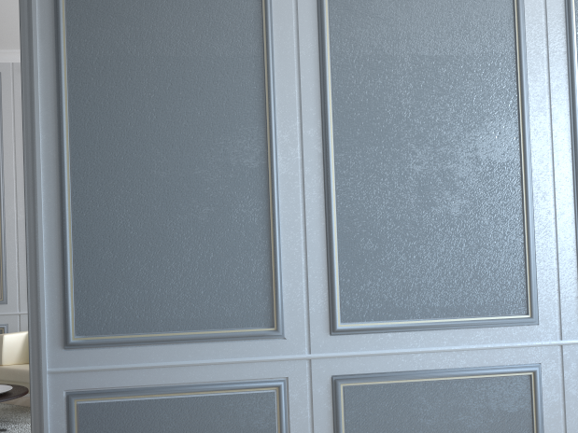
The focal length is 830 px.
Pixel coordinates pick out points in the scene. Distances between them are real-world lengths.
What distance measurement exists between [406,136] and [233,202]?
0.73 m

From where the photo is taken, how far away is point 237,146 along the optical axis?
3.19 metres

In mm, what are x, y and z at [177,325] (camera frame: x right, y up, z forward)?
(-420, -411, 3121)

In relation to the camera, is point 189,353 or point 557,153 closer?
point 189,353

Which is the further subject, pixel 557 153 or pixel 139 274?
pixel 557 153

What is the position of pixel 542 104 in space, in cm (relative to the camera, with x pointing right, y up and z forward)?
(103, 45, 336)

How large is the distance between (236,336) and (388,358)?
604mm

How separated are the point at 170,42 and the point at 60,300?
1.06 meters

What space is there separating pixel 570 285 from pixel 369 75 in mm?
1173

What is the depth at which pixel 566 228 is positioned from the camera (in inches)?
132

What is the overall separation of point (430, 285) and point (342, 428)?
658 millimetres

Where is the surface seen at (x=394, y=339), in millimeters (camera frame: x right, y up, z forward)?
(413, -481, 3233)

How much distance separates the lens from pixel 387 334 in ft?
10.6

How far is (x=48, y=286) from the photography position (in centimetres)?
306

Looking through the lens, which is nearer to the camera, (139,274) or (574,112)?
(139,274)

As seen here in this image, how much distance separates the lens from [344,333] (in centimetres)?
320

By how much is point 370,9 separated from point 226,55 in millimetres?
602

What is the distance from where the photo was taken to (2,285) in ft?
21.4

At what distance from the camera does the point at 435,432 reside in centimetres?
324

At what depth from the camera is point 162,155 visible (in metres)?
3.14

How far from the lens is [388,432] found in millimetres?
3213
